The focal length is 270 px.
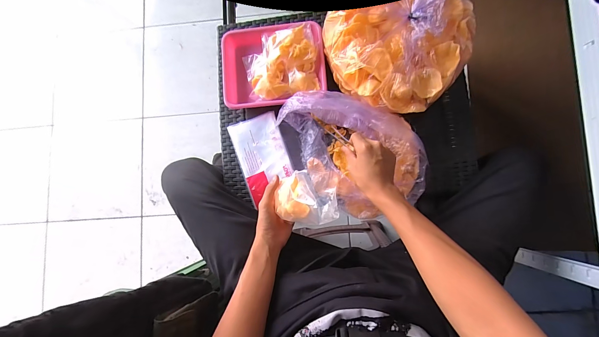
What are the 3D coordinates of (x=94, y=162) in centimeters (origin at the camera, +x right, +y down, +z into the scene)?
(-83.6, -2.4, 109.6)

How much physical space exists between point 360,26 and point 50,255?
1.345 m

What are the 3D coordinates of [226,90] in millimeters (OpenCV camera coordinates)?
(-160, -171, 587)

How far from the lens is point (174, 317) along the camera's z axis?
0.370m

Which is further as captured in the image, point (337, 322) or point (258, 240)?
point (258, 240)

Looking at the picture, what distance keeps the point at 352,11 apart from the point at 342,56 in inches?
3.36

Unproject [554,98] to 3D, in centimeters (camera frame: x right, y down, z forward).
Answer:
(60.2, -16.4, 63.5)

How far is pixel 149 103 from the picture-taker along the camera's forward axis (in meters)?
1.119

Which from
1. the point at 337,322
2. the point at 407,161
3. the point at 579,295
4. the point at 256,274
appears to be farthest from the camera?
the point at 579,295

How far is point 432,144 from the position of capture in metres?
0.565

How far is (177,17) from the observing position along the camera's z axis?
1128 mm

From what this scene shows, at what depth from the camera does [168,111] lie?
3.675 feet

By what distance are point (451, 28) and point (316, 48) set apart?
10.03 inches

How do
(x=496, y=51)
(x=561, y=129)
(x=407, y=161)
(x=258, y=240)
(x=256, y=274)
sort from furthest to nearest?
(x=496, y=51) → (x=561, y=129) → (x=407, y=161) → (x=258, y=240) → (x=256, y=274)

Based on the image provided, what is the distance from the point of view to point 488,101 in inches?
29.80

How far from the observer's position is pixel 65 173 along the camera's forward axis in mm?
1078

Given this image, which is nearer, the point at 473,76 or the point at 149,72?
the point at 473,76

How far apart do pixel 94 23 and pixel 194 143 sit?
815 mm

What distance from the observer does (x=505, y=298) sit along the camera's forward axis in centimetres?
28.4

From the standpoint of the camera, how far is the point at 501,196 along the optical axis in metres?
0.449

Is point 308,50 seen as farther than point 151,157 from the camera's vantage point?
No

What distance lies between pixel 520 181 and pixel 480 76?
0.453m

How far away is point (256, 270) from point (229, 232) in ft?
0.280
